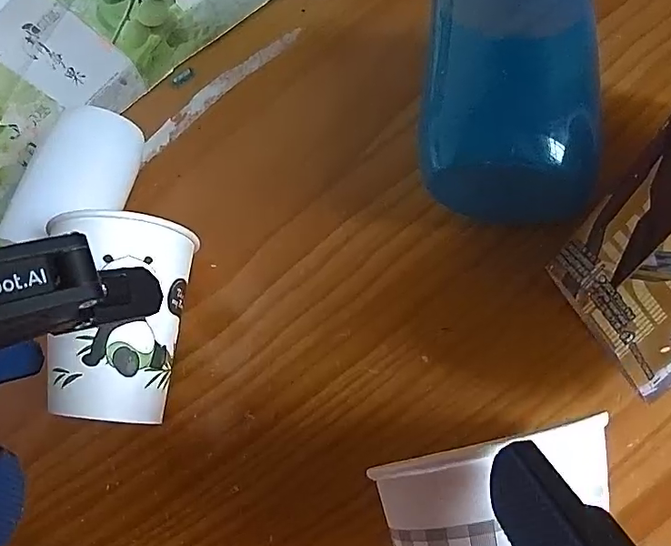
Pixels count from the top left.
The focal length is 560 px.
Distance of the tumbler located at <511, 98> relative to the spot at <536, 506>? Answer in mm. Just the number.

129

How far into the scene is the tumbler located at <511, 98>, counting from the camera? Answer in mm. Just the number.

173

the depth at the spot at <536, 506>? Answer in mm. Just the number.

93

